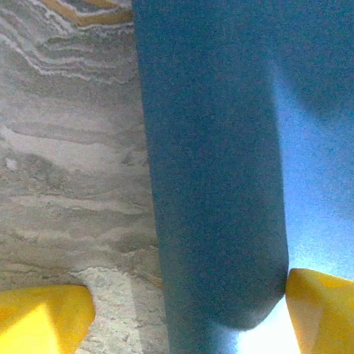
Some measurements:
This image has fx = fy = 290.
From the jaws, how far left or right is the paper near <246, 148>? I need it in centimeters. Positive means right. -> 1.7
